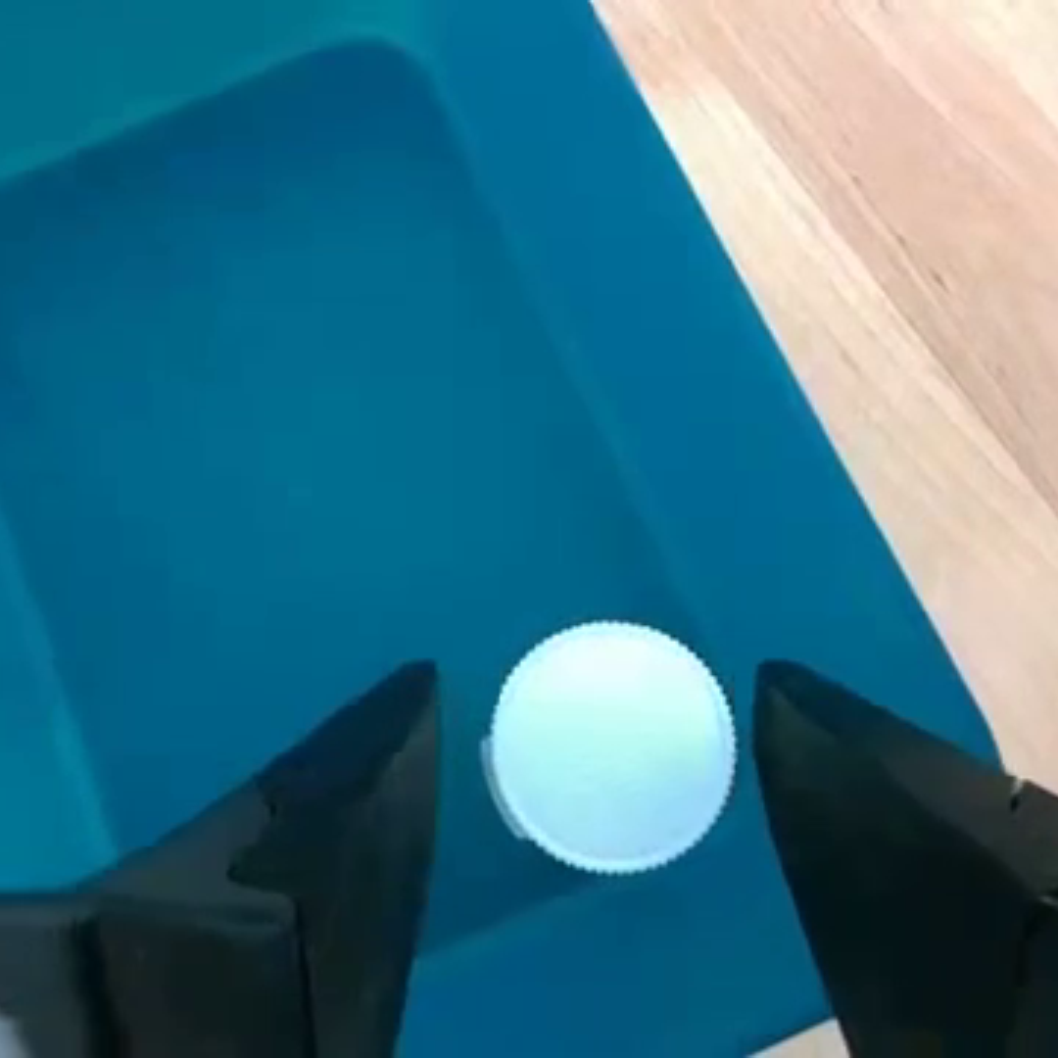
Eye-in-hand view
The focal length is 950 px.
I need the width of the white-capped bottle.
A. 8.6 cm
B. 2.6 cm
C. 4.7 cm
D. 15.6 cm
B. 2.6 cm
Say the depth of the white-capped bottle.
A. 5.1 cm
B. 9.9 cm
C. 2.6 cm
B. 9.9 cm
